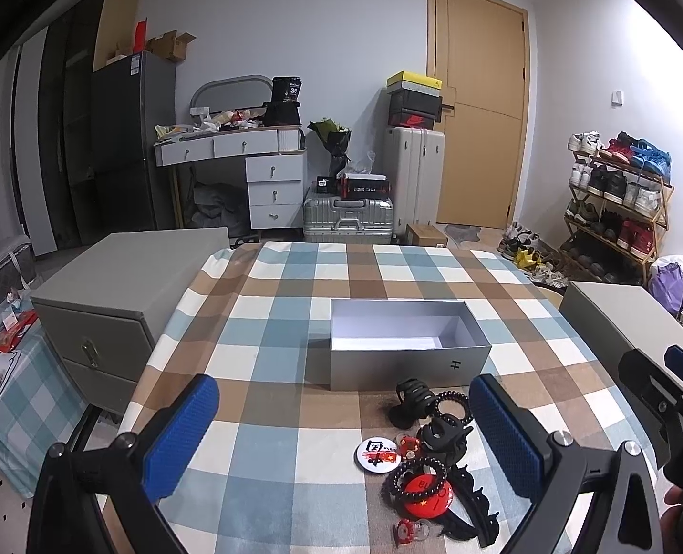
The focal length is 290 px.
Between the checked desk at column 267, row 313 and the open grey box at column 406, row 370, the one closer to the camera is the open grey box.
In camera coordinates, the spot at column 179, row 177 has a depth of 1.80 m.
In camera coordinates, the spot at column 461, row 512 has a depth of 0.18 m.
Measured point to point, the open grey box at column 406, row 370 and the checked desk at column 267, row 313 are 0.24 m apart.
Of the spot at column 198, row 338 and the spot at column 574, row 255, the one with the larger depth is the spot at column 574, row 255.
